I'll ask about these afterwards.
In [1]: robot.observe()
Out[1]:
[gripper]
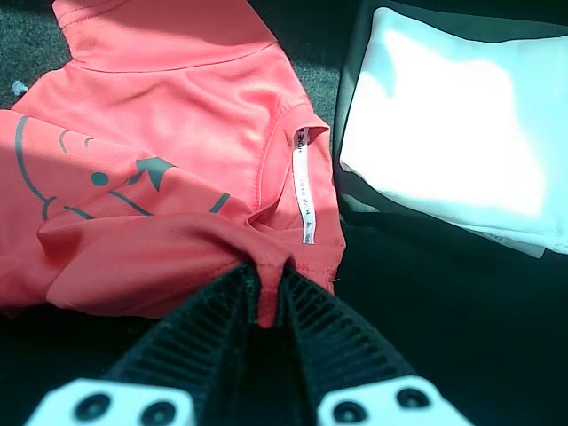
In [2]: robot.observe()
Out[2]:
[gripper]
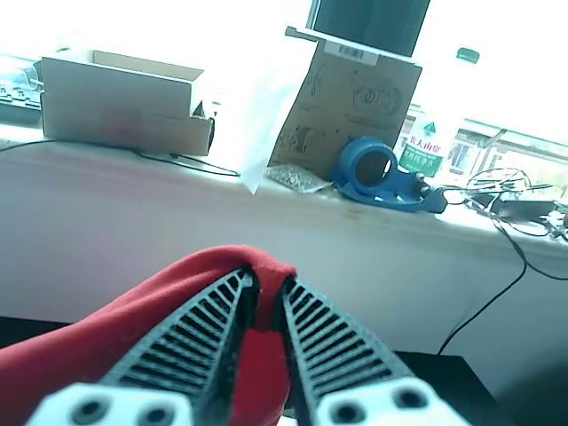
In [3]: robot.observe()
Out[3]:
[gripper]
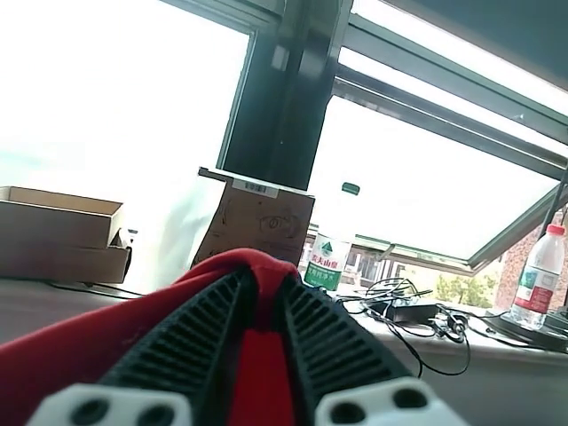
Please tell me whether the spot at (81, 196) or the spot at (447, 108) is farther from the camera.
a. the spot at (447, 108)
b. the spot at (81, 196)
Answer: a
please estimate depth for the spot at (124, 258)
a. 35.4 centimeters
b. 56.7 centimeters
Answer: b
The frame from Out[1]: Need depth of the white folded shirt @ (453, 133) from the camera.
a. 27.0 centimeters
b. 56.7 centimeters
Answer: a
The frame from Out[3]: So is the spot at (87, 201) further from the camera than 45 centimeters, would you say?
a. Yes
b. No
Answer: a
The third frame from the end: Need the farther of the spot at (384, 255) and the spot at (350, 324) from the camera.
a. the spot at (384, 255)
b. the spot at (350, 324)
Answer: a
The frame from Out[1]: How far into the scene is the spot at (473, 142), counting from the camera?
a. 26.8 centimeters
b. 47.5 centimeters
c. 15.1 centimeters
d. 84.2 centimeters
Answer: a
